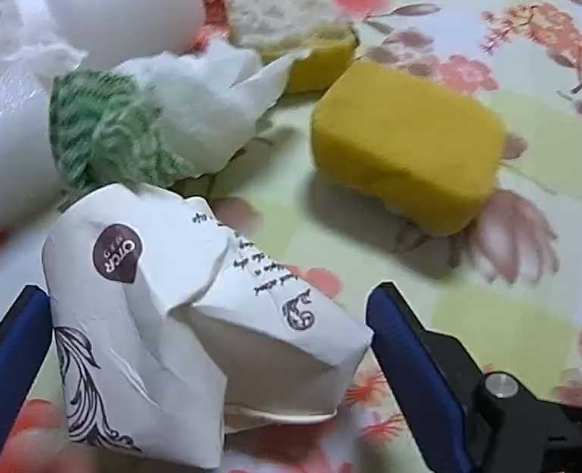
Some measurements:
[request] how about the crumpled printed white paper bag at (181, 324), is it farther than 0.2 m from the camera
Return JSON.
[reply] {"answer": false}
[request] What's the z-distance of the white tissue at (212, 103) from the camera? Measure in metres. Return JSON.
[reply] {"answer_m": 0.152}
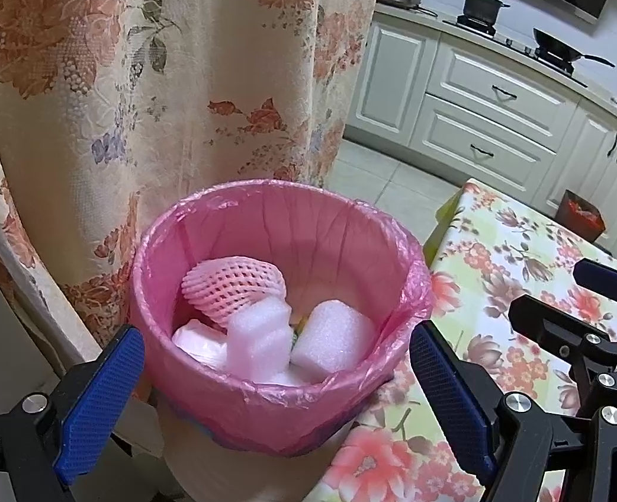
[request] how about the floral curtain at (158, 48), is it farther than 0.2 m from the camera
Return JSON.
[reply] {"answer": true}
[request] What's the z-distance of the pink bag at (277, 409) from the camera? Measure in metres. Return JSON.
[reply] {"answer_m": 0.205}
